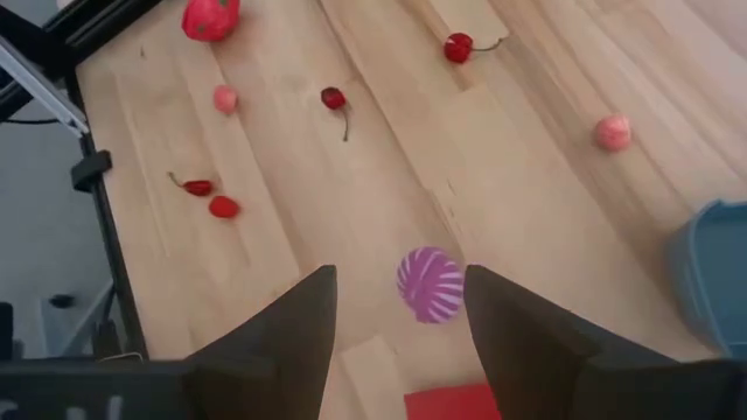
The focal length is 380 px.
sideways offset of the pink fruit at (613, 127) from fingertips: 17.7 cm right
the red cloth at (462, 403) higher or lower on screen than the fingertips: lower
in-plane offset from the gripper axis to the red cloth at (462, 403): 5.8 cm right, 17.5 cm down
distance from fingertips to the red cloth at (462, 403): 21.9 cm
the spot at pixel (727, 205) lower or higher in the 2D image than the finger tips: higher
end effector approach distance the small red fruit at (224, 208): 26.3 cm
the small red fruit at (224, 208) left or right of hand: left
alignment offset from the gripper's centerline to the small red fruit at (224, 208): 15.8 cm left, 7.4 cm down
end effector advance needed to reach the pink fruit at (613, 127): 20.0 cm
